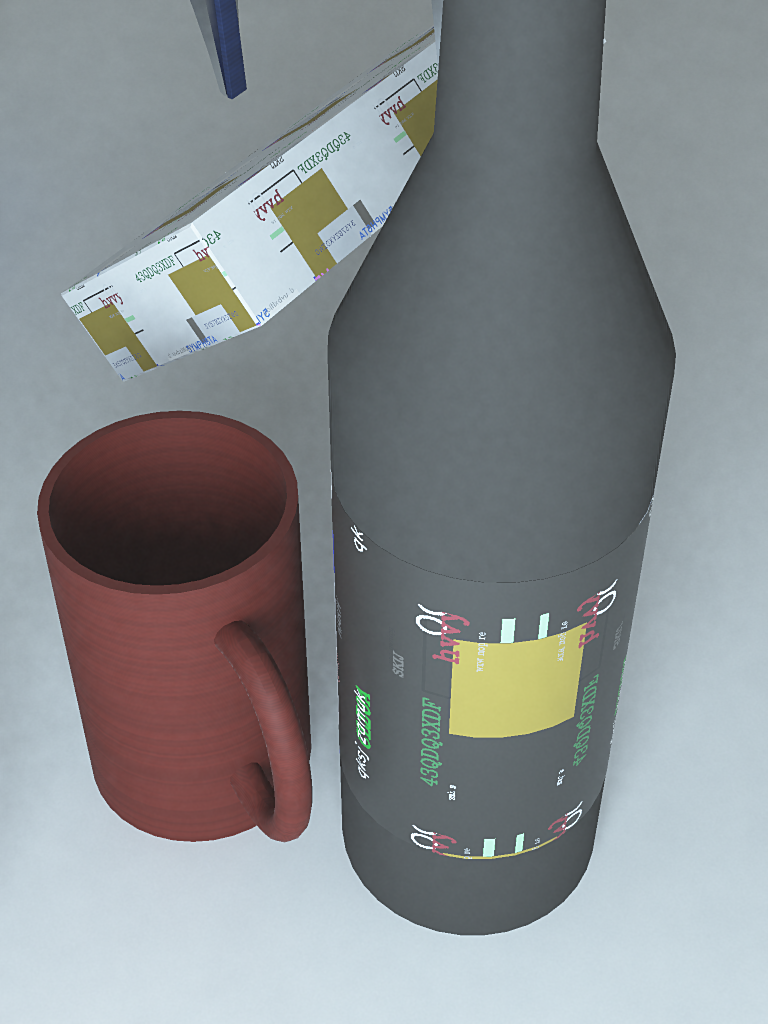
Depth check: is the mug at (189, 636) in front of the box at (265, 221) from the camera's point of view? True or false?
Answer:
True.
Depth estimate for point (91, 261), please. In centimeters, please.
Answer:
67.9 cm.
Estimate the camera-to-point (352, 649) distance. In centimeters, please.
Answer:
39.6 cm.
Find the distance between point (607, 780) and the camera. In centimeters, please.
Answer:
49.3 cm.
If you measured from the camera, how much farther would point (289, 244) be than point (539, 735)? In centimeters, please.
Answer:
8.8 cm.
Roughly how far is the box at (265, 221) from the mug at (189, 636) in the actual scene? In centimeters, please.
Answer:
13.6 cm.
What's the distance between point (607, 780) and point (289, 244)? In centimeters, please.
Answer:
19.0 cm.
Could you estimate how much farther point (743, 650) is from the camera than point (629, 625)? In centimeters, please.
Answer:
13.4 cm.
